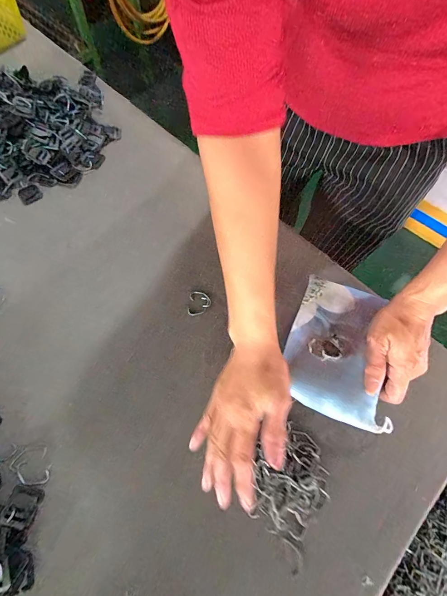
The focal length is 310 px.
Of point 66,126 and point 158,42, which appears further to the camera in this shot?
point 158,42

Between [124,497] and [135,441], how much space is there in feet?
0.182

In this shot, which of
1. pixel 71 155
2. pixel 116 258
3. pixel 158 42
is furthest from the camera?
pixel 158 42

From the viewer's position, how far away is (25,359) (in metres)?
0.382

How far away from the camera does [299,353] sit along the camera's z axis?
0.361 meters

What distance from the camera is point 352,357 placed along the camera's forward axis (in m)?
0.343

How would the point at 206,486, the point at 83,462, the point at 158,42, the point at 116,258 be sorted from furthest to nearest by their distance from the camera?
the point at 158,42
the point at 116,258
the point at 83,462
the point at 206,486

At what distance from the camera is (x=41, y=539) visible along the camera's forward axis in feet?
0.999

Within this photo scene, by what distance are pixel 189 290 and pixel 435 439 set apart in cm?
35.0

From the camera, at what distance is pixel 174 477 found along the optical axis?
34.1cm

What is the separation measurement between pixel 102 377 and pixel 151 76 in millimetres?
1596

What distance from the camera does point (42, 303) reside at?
415 mm

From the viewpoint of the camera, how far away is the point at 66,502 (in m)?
0.322

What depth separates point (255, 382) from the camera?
292mm

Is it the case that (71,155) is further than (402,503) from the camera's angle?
Yes

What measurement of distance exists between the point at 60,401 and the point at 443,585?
499 mm

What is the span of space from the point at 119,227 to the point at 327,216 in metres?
0.355

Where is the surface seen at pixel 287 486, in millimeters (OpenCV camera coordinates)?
(68, 199, 326)

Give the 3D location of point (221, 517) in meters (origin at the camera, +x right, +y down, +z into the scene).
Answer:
(-0.002, 0.231, 0.326)

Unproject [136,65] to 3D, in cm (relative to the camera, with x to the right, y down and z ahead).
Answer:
(-39.6, -106.3, 141.2)

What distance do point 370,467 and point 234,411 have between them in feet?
0.601

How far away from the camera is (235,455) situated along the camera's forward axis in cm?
28.5

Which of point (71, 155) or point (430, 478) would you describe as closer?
point (430, 478)
